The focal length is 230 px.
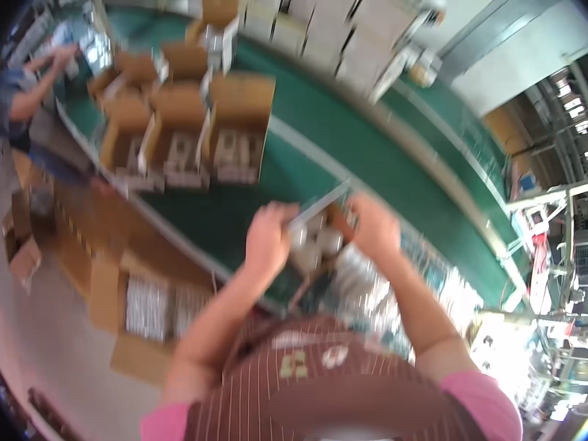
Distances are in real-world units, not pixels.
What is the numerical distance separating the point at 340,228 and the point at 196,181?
345 mm

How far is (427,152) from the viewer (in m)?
0.63

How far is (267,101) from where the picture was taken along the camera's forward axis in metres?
0.37

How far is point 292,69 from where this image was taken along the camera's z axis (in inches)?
24.54

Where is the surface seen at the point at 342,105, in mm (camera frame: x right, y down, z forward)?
(150, -361, 636)

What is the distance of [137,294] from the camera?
32.70 inches

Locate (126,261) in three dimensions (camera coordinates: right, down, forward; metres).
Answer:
(-0.794, 0.189, 0.847)

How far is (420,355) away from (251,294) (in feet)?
1.02

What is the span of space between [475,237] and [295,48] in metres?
0.97

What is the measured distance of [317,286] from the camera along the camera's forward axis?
0.56m

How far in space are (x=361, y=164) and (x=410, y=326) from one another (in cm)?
50.6

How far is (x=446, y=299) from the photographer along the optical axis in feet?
2.08

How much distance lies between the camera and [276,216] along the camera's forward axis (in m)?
0.38

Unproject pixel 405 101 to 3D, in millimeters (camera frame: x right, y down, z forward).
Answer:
(442, -484, 744)

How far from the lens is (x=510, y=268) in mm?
669

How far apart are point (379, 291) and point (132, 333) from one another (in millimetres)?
1075

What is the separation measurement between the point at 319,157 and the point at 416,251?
1.354ft

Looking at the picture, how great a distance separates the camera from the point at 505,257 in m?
0.68
